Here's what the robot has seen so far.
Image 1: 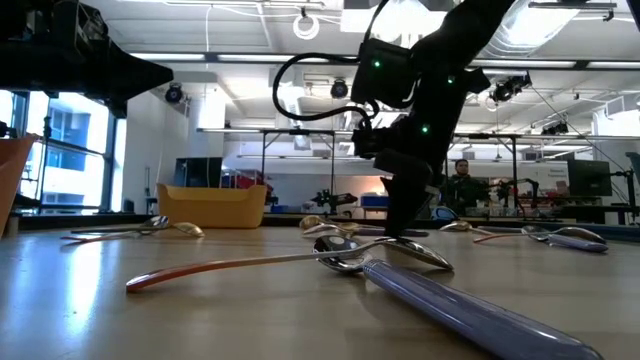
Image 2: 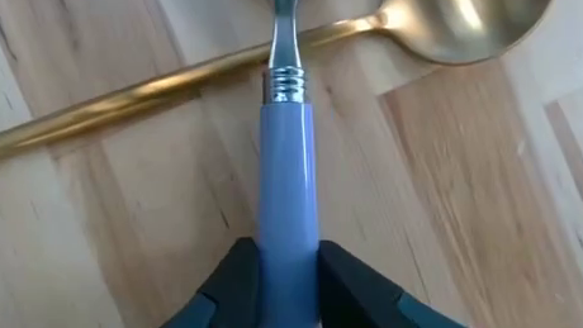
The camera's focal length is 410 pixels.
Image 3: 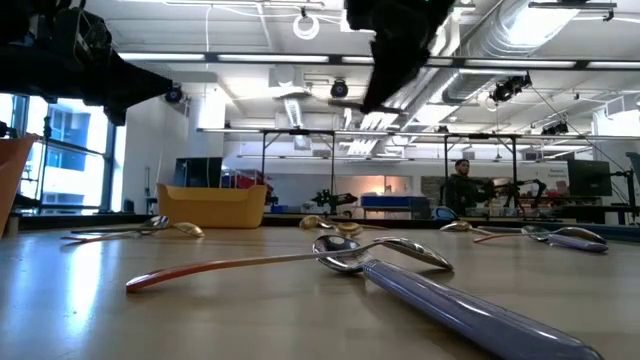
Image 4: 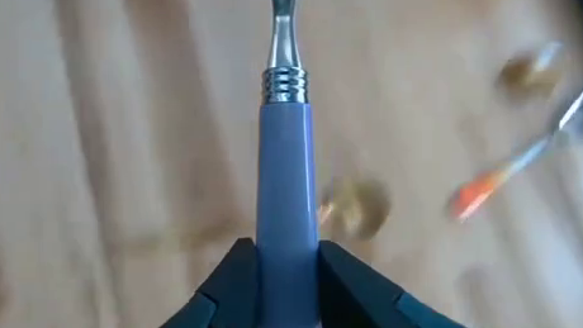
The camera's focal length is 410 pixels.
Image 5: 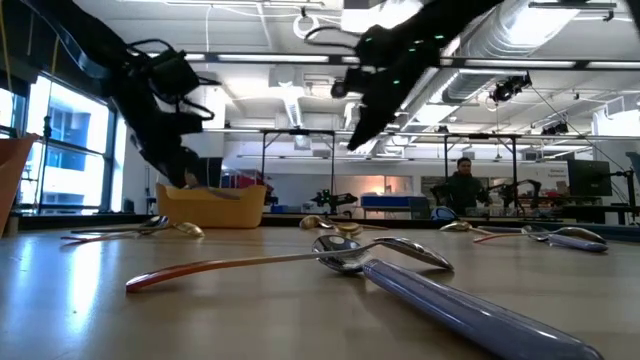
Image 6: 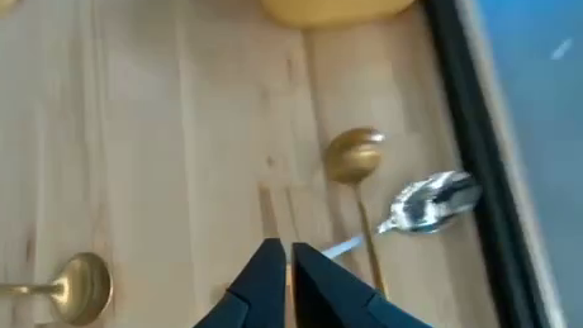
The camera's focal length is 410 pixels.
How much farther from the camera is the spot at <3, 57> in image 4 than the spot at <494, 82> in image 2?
125 millimeters.
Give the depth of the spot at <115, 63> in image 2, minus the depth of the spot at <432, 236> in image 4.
-184 millimeters.
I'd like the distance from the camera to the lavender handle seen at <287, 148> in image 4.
~98 millimeters.
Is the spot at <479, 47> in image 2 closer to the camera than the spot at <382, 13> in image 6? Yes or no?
Yes.
